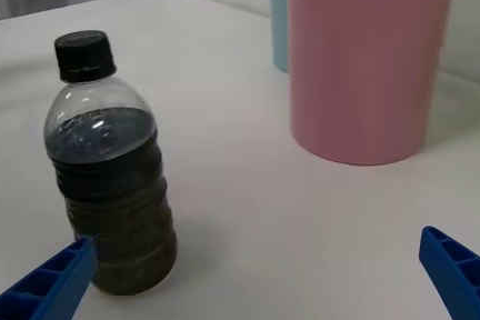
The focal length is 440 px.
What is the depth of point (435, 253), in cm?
13.1
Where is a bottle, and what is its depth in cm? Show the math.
Position in the image: (111, 185)
Endpoints: (57, 179), (158, 145)
Apparent span = √((158 − 57)² + (179 − 145)²) = 107 px
Actual span ≈ 6.4 cm
Distance from the camera = focal length × actual span ÷ apparent span = 440 × 6.4 ÷ 107 = 26.3 cm
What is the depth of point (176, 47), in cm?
75.2
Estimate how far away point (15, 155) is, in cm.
47.6
